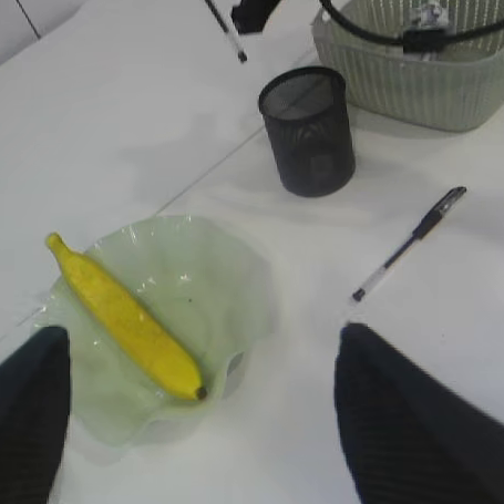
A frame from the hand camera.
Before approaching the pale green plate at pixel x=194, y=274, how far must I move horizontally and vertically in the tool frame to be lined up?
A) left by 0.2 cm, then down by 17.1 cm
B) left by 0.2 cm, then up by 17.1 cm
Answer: A)
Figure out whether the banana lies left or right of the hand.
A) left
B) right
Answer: A)
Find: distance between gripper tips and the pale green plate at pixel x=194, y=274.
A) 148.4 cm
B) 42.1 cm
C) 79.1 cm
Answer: B)
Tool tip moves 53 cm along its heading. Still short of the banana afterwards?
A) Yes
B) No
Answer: B)
